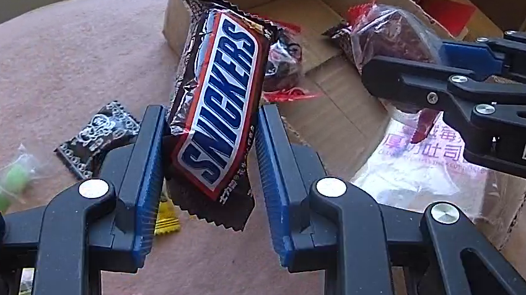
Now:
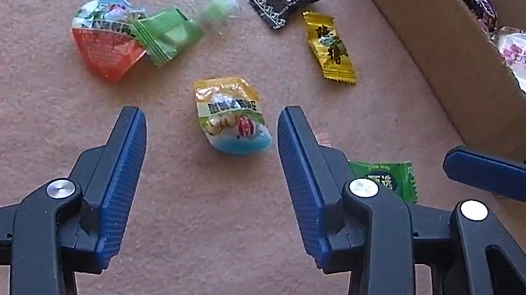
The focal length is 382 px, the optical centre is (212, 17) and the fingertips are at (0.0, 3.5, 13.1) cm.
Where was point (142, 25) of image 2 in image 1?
out of view
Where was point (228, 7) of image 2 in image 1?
[23, 174]
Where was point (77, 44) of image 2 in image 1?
out of view
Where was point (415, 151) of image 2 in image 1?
[261, 291]
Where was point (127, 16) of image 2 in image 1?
out of view
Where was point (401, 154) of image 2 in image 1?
out of view
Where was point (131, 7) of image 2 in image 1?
out of view
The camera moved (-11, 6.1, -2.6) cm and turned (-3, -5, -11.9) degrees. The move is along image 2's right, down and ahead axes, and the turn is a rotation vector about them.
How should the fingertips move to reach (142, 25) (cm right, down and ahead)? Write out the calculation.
Match in image 1: out of view, so can't triangulate
Depth ~ 18.1 cm
Right of the camera = (x - centre x) * depth / focal length = (142 - 212) * 18.1 / 382 = -3.3 cm
Down from the camera = (y - centre y) * depth / focal length = (25 - 17) * 18.1 / 382 = 0.4 cm
Offset = (right, down, depth) - fingertips = (-3.3, 0.4, 18.1) - (0.0, 3.5, 13.1) = (-3.3, -3.1, 5.0) cm
Between the fingers? no
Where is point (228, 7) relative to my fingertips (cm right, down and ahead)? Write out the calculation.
Match in image 1: (23, 174)
Lens distortion: too large to triangulate
Depth ~ 21.6 cm
Right of the camera = (x - centre x) * depth / focal length = (228 - 212) * 21.6 / 382 = 0.9 cm
Down from the camera = (y - centre y) * depth / focal length = (7 - 17) * 21.6 / 382 = -0.6 cm
Offset = (right, down, depth) - fingertips = (0.9, -0.6, 21.6) - (0.0, 3.5, 13.1) = (0.9, -4.1, 8.5) cm
Between the fingers? no
